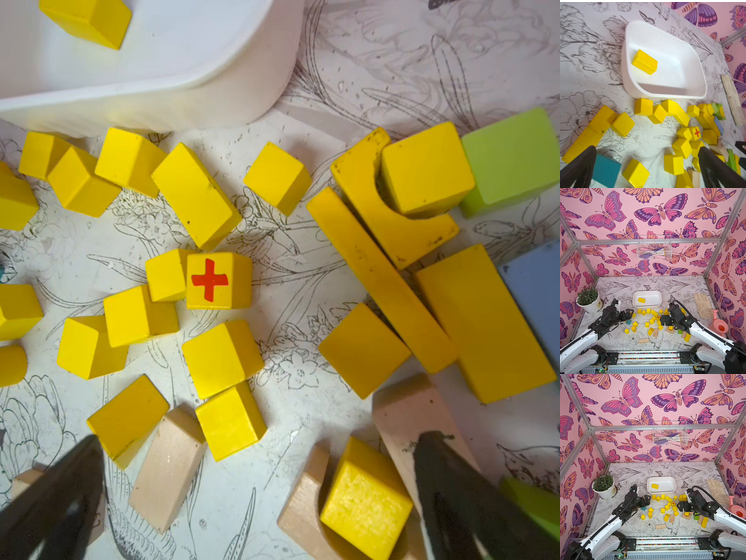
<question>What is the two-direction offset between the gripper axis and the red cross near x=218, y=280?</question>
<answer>Left by 0.9 inches, up by 0.4 inches.</answer>
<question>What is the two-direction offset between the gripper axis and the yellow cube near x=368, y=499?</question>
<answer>Right by 1.9 inches, down by 2.2 inches.</answer>
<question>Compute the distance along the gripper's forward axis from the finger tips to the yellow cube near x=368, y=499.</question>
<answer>0.8 inches.</answer>
